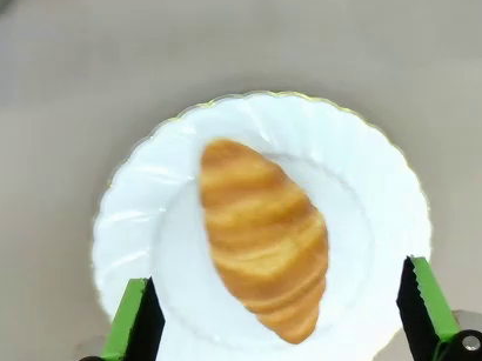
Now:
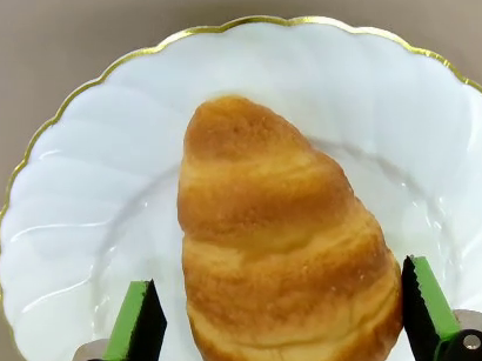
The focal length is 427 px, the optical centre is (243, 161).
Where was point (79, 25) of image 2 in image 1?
[130, 107]
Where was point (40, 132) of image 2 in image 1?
[117, 168]
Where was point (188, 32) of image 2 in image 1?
[193, 107]
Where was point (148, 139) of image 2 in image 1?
[179, 165]
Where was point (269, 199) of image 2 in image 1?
[244, 186]
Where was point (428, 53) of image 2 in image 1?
[322, 99]
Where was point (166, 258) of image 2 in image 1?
[195, 231]
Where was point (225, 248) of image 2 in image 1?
[226, 214]
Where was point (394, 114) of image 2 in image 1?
[308, 134]
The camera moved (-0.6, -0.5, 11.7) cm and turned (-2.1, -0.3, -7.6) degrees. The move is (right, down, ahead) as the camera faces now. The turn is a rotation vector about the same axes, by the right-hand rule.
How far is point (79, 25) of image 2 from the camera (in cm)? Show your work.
In image 1: (130, 107)
Lens distortion: too large to triangulate
Depth ~ 13.2 cm
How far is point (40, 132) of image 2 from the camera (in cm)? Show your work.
In image 1: (117, 168)
Lens distortion: too large to triangulate
Depth ~ 13.0 cm
